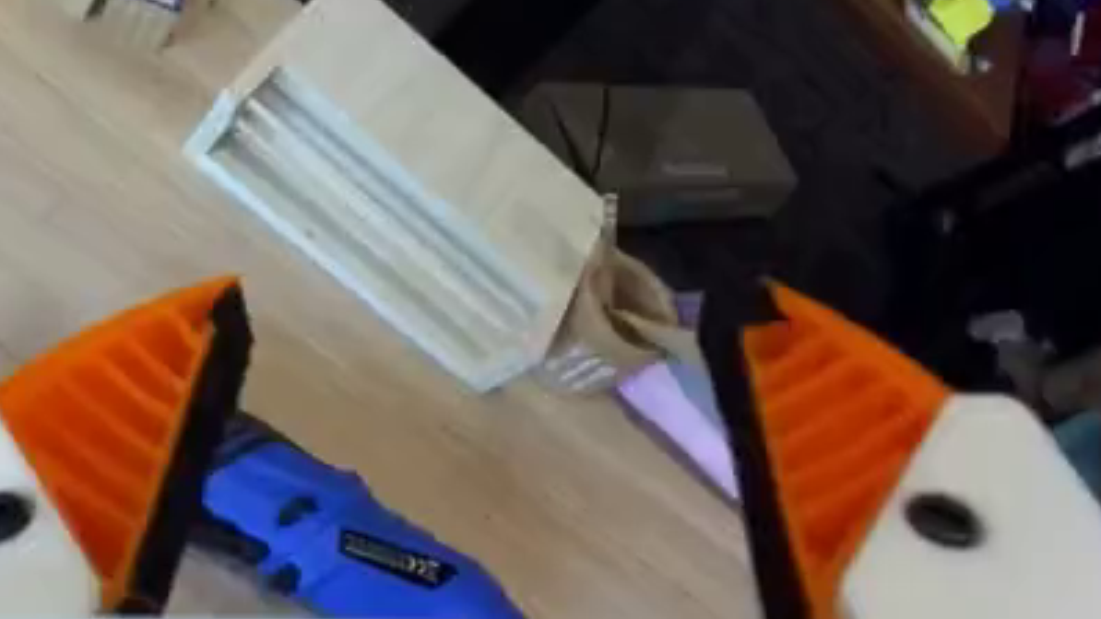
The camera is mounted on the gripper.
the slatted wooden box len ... 18.8 cm
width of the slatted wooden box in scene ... 12.5 cm
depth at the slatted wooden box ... 47.2 cm
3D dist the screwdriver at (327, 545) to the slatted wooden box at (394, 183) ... 17.2 cm
